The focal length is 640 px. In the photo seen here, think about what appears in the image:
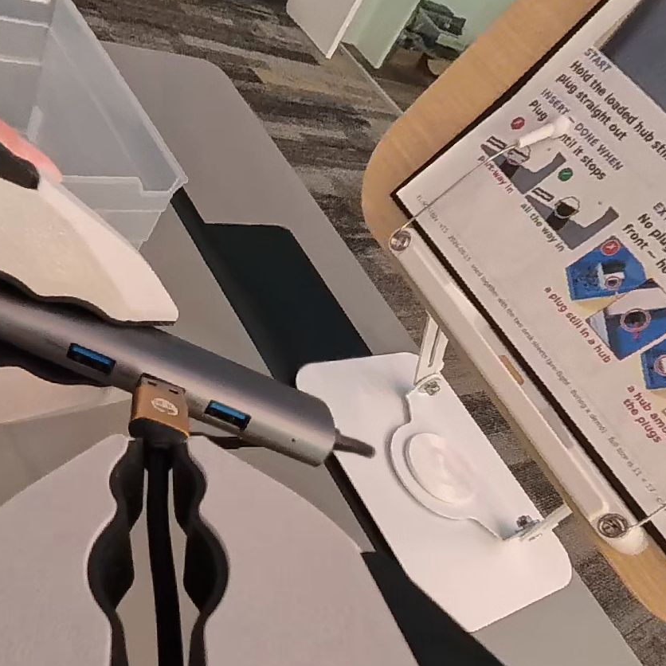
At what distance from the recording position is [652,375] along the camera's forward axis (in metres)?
0.357

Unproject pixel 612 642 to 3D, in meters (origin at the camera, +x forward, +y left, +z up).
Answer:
(0.499, -0.198, -0.231)

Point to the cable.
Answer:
[168,628]

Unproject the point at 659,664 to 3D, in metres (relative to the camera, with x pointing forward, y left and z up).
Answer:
(1.690, -0.776, -0.833)

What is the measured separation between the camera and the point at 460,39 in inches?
164.75

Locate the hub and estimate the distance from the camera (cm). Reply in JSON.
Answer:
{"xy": [131, 359], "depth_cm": 16.7}

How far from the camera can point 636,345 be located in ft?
1.194

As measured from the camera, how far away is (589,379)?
365 millimetres

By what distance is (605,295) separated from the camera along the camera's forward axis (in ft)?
1.233

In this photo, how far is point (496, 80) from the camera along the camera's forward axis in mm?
431

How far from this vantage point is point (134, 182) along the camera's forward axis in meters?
0.385

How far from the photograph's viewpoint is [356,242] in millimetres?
2372
